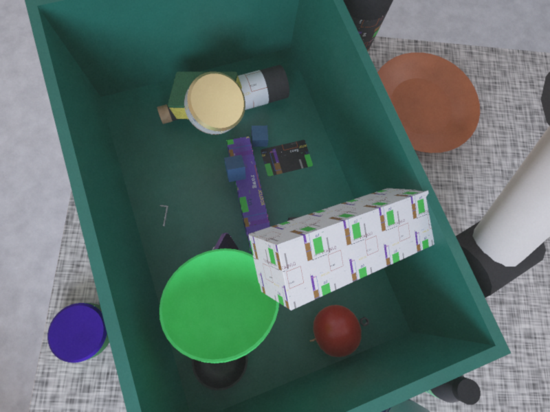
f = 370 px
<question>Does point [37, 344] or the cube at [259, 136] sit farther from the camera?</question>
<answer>point [37, 344]</answer>
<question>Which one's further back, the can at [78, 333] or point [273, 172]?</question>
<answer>point [273, 172]</answer>
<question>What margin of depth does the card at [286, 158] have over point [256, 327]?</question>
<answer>0.219 meters</answer>
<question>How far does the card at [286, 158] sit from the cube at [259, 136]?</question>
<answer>0.064 meters</answer>
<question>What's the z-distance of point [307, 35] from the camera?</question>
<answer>0.637 meters</answer>
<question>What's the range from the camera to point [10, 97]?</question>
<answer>1.520 meters</answer>
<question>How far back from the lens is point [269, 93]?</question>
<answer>0.659 meters</answer>
